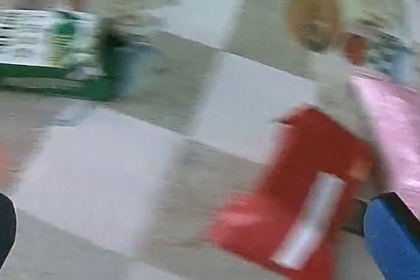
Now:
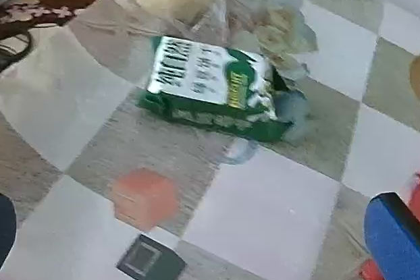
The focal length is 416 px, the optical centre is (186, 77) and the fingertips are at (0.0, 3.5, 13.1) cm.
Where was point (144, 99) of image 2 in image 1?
out of view
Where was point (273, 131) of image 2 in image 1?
[106, 88]
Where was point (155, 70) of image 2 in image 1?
out of view
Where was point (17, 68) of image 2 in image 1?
out of view
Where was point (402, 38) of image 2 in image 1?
out of view
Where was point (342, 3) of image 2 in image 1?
out of view
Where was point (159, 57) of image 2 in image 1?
out of view
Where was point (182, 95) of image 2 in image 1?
[7, 62]
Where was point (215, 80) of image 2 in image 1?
[38, 44]
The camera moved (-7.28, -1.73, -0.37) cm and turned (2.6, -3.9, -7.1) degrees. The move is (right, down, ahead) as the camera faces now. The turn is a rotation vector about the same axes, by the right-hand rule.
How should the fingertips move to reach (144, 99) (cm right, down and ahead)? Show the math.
In image 1: out of view, so can't triangulate
Depth ≈ 20.5 cm
Right of the camera = (x − centre x) × depth / focal length = (144 − 186) × 20.5 / 416 = -2.1 cm
Down from the camera = (y − centre y) × depth / focal length = (99 − 77) × 20.5 / 416 = 1.1 cm
Offset = (right, down, depth) − fingertips = (-2.1, 1.1, 20.5) − (0.0, 3.5, 13.1) = (-2.1, -2.4, 7.4) cm
Between the fingers? no
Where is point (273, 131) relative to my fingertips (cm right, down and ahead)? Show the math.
In image 1: (106, 88)
Lens distortion: small
Corrected for the turn = (106, 88) rotated by (-2.6, 3.9, 7.1) degrees = (133, 99)
Disparity in x = 133 − 273 = -140 px
Pixels from centre = 133 − 186 = -53 px
Depth = (focal length × move right − pixels from centre × move ahead) / disparity = (416 × (-7.28) − (-53) × (-0.37)) / (-140) = (-3028.48 − 19.61) / (-140) = -3048.09 / (-140) = 21.8 cm
Right of the camera ≈ 4.7 cm
Down from the camera ≈ 2.9 cm
Offset = (right, down, depth) − fingertips = (4.7, 2.9, 21.8) − (0.0, 3.5, 13.1) = (4.7, -0.6, 8.7) cm
Between the fingers? no
